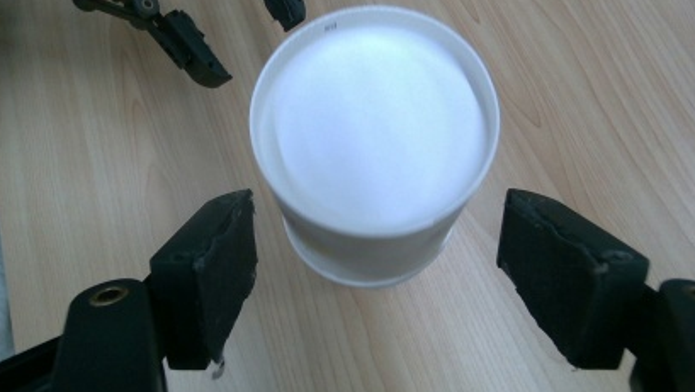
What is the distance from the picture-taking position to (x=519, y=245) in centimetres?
8.7

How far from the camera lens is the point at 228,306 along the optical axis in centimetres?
7.8

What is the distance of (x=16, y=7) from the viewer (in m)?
0.33

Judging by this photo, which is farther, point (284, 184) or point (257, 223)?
point (257, 223)

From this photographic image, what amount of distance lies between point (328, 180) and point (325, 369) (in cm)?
18.8

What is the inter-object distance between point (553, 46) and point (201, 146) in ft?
0.94

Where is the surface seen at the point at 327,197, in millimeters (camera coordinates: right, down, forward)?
(-5, 0, 98)

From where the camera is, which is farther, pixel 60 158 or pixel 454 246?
pixel 60 158

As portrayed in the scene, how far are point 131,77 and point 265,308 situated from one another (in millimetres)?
221

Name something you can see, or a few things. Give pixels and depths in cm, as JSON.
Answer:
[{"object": "top cup", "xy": [374, 126], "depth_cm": 10.3}]

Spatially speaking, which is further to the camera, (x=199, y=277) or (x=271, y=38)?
(x=271, y=38)

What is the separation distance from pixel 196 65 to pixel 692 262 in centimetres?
32.9

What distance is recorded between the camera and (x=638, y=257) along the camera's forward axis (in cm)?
6.3

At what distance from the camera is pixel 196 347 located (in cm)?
6.9

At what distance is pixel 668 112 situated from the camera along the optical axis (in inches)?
10.51

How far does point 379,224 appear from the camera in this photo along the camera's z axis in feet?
0.32

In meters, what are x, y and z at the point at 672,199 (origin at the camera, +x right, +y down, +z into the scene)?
(0.224, 0.002, 0.253)

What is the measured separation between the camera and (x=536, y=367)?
0.24 metres
